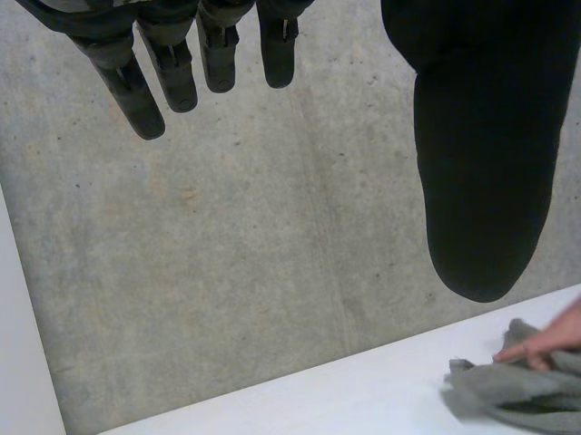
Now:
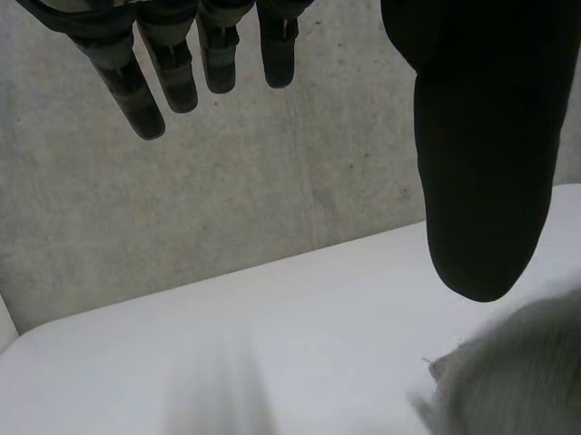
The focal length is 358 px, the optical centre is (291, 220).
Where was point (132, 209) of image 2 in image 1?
[180, 323]
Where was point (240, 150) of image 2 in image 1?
[276, 266]
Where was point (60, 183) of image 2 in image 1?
[119, 302]
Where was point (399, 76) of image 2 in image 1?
[416, 193]
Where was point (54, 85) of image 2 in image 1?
[122, 220]
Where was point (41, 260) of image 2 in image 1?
[96, 373]
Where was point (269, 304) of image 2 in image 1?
[307, 421]
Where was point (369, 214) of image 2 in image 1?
[397, 319]
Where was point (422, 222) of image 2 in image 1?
[450, 325]
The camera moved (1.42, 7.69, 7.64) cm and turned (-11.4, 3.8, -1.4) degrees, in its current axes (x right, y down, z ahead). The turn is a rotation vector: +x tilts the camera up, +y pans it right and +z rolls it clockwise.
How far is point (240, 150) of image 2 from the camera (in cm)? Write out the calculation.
Same point in image 1: (276, 266)
Lens distortion: small
Without the rotation = (276, 266) rotated by (11.4, -3.8, 1.4) degrees = (252, 194)
Disparity in y = 194 - 150 = 44 px
Pixels from centre = 194 - 220 = -26 px
Depth = (focal length · move down - pixels from centre · move ahead) / disparity = (358 · 7.69 - (-26) · 7.64) / 44 = (2753.02 - (-198.64)) / 44 = 2951.66 / 44 = 67.1 cm
